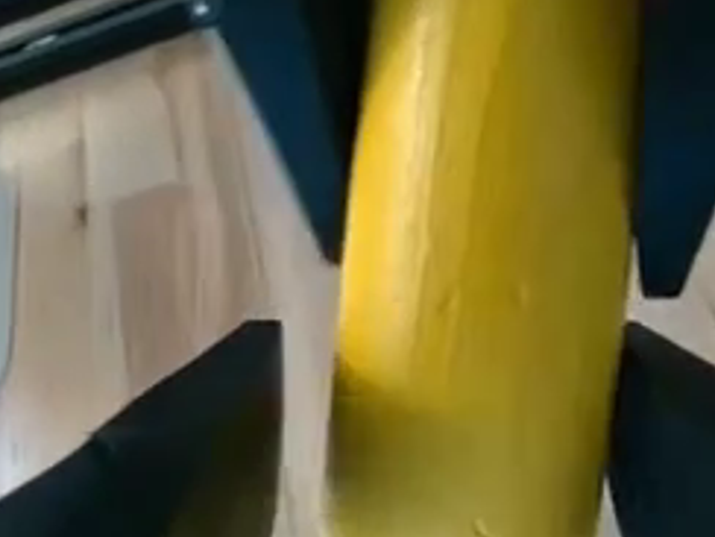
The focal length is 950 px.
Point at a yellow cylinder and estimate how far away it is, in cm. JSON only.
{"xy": [490, 165], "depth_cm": 8.5}
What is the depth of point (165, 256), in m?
0.407
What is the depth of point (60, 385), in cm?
38.6
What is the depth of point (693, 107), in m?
0.083
